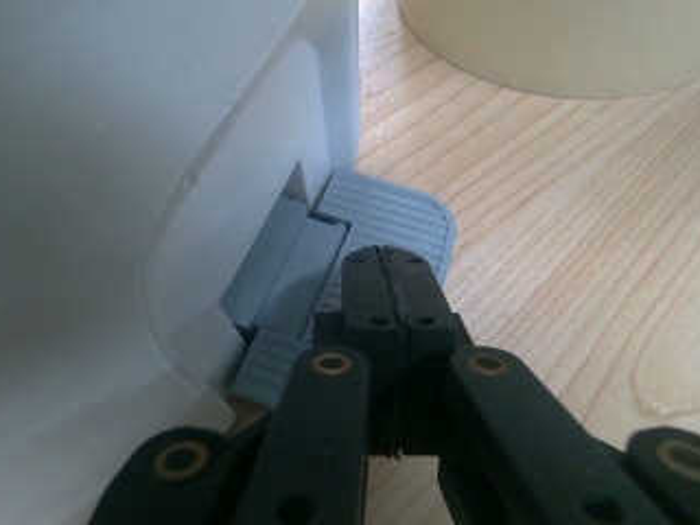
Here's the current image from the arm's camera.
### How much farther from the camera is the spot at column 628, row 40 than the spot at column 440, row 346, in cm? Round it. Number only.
6

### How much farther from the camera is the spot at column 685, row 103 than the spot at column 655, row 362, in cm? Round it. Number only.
4

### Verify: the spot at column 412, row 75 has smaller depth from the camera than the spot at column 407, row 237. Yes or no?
no

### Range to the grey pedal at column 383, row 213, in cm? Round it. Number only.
13

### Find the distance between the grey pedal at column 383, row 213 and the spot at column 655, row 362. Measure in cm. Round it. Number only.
8

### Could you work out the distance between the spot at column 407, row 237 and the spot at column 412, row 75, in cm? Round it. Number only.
7

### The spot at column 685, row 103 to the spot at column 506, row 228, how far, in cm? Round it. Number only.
8

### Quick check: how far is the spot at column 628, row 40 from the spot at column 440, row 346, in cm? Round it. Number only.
12

